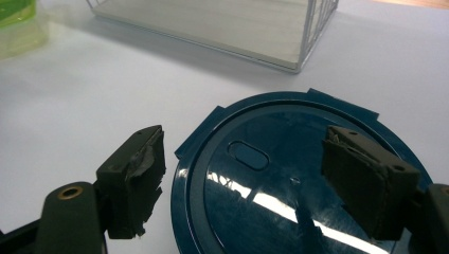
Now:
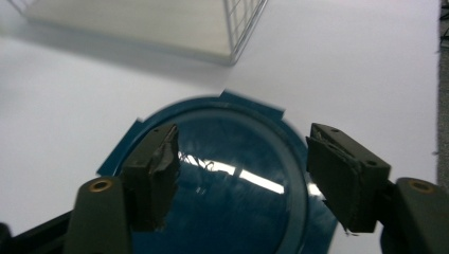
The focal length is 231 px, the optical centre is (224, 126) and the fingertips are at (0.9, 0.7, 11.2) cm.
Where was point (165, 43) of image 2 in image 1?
[229, 46]
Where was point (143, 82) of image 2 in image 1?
[204, 79]
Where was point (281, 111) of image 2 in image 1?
[375, 114]
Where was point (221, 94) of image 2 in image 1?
[308, 91]
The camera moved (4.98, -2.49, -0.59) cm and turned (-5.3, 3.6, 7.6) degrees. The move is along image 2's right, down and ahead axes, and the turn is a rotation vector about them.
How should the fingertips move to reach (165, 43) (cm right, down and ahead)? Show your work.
Match in image 1: (229, 46)
Lens distortion: small
With the camera's turn undone = (229, 46) rotated by (5.3, -3.6, -7.6) degrees = (202, 22)
Disparity in x = 202 - 165 = 37 px
Pixels from centre = 202 - 224 = -22 px
Depth = (focal length * move right - pixels from centre * move ahead) / disparity = (231 * 4.98 - (-22) * (-0.59)) / 37 = (1150.38 - 12.98) / 37 = 1137.4 / 37 = 30.7 cm
Right of the camera = (x - centre x) * depth / focal length = (165 - 224) * 30.7 / 231 = -7.8 cm
Down from the camera = (y - centre y) * depth / focal length = (43 - 126) * 30.7 / 231 = -11.0 cm
From the fingertips = (right, down, depth) - fingertips = (-7.8, -11.0, 30.7) - (0.9, 0.7, 11.2) = (-8.7, -11.7, 19.5) cm
Between the fingers? no
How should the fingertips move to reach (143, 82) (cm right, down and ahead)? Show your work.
Match in image 1: (204, 79)
Lens distortion: small
With the camera's turn undone = (204, 79) rotated by (5.3, -3.6, -7.6) degrees = (181, 60)
Disparity in x = 181 - 143 = 38 px
Pixels from centre = 181 - 224 = -43 px
Depth = (focal length * move right - pixels from centre * move ahead) / disparity = (231 * 4.98 - (-43) * (-0.59)) / 38 = (1150.38 - 25.37) / 38 = 1125.01 / 38 = 29.6 cm
Right of the camera = (x - centre x) * depth / focal length = (143 - 224) * 29.6 / 231 = -10.4 cm
Down from the camera = (y - centre y) * depth / focal length = (82 - 126) * 29.6 / 231 = -5.6 cm
From the fingertips = (right, down, depth) - fingertips = (-10.4, -5.6, 29.6) - (0.9, 0.7, 11.2) = (-11.3, -6.3, 18.4) cm
Between the fingers? no
